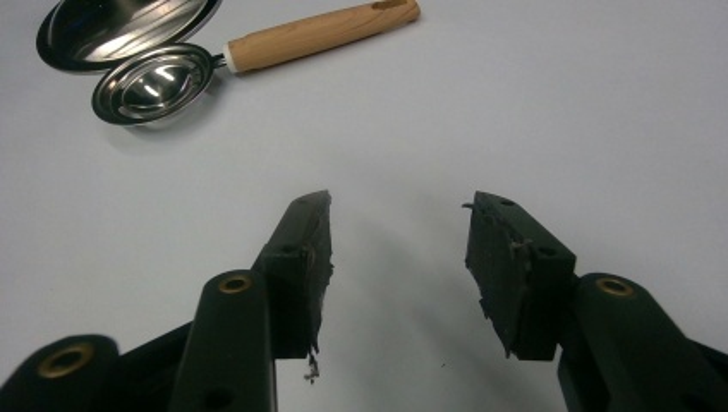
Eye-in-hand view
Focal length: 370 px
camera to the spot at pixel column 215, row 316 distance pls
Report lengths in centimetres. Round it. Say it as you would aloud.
Six centimetres

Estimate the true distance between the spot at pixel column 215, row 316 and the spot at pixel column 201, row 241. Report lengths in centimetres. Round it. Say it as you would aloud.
Thirteen centimetres

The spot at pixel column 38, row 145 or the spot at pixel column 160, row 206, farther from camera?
The spot at pixel column 38, row 145

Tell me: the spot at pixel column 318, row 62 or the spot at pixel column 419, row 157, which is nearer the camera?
The spot at pixel column 419, row 157

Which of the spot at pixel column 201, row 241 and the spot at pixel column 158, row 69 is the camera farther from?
The spot at pixel column 158, row 69

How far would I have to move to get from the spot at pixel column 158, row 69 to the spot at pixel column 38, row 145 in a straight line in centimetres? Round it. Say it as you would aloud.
Nine centimetres

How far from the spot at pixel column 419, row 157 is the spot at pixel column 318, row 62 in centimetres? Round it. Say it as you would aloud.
Ten centimetres

